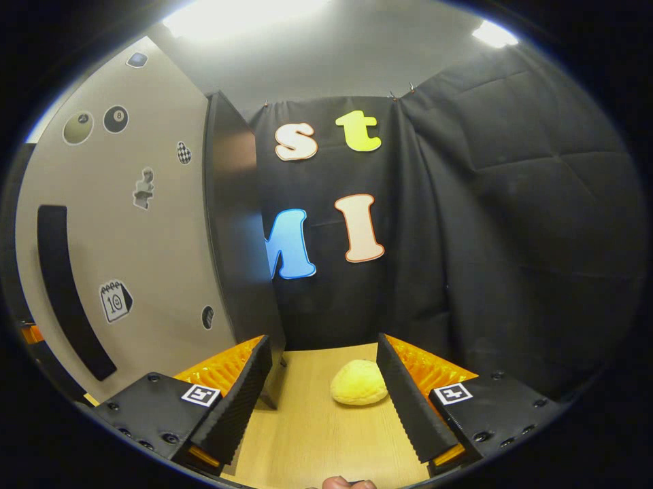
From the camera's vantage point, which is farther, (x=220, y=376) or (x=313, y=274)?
(x=313, y=274)

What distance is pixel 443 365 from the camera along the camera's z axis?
0.09 m

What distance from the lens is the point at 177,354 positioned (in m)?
0.20

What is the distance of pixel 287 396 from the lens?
499mm

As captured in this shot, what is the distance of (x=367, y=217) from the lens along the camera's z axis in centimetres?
89.7

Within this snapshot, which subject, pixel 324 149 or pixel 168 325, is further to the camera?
pixel 324 149

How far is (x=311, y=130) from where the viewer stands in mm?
900

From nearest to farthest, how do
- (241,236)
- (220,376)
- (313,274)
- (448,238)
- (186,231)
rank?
(220,376) → (186,231) → (241,236) → (448,238) → (313,274)

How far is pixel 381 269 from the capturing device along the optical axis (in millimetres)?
896

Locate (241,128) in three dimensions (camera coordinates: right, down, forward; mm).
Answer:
(-244, -382, 510)

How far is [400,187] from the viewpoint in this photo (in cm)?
88.9

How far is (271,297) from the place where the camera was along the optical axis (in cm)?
65.1

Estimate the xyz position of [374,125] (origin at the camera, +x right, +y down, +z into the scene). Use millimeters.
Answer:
(242, -680, 919)

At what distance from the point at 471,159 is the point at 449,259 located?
1.460ft

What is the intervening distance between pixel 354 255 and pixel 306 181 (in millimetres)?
408

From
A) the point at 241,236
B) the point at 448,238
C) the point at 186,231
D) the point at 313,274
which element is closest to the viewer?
the point at 186,231

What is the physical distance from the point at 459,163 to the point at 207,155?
82.7 cm

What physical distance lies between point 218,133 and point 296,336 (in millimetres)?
911

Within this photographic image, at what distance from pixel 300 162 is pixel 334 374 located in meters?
0.96

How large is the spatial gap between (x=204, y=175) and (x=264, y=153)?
62.3 cm

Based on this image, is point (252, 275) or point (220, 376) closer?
point (220, 376)

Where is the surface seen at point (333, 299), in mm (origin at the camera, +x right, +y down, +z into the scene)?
(31, 262, 890)

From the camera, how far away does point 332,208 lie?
89.4 centimetres
